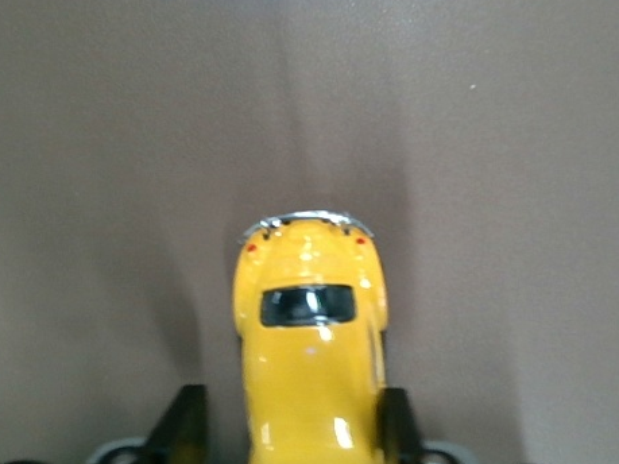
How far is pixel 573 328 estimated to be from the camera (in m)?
0.17

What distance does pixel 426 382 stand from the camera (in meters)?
0.17

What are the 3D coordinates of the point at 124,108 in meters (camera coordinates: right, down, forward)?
(-0.057, -0.038, 0.163)

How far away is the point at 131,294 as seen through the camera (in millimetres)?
171

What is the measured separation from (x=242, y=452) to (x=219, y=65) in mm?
127

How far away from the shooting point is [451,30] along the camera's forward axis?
0.519 feet

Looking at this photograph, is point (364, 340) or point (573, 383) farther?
point (573, 383)

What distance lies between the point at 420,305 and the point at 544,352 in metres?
0.05

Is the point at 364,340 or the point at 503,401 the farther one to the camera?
the point at 503,401

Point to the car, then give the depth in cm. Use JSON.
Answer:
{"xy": [308, 358], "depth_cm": 13.6}

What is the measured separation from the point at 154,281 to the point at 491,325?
111mm

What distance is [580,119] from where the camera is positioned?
0.16 m

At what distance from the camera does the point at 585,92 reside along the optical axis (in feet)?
0.53

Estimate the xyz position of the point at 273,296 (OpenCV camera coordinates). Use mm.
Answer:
(-9, 17, 138)

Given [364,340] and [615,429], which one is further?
[615,429]

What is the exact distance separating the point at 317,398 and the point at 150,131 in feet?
0.31

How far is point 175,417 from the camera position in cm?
13.9

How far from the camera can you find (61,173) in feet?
0.54
